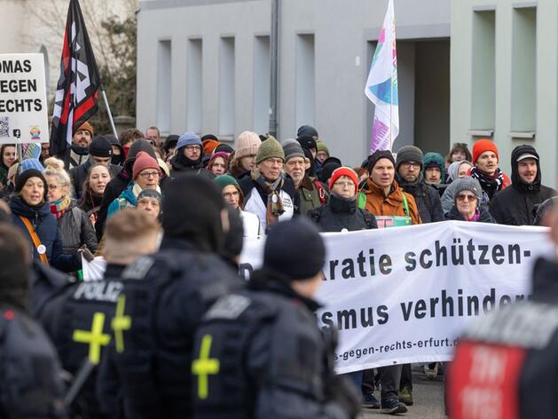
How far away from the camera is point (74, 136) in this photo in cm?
2749

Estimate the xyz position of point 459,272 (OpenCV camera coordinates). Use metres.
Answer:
(1.26, 0.44, 18.03)

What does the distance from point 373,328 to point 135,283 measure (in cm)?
877

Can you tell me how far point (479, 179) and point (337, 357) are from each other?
5424mm

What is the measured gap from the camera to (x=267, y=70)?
171ft

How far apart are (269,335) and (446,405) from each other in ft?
33.4

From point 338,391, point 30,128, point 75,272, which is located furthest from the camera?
point 30,128

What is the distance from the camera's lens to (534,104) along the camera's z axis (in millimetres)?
37860

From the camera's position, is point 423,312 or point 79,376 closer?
point 79,376

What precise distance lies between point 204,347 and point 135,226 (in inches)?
84.6

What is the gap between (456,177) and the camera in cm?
2568

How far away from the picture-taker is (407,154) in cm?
2054

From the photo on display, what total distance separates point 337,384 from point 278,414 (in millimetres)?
504

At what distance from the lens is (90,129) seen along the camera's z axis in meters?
28.3

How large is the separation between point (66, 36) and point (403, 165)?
7538mm

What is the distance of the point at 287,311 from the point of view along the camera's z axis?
793cm

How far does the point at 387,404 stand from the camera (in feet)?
59.6

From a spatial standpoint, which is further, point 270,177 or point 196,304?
point 270,177

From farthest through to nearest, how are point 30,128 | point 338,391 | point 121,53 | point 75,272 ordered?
1. point 121,53
2. point 30,128
3. point 75,272
4. point 338,391

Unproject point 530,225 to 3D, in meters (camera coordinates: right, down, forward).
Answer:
(1.90, 0.12, 19.44)

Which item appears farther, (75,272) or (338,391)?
(75,272)

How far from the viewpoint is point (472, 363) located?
19.1ft

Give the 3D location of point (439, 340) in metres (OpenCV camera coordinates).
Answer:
(1.12, 0.92, 18.06)
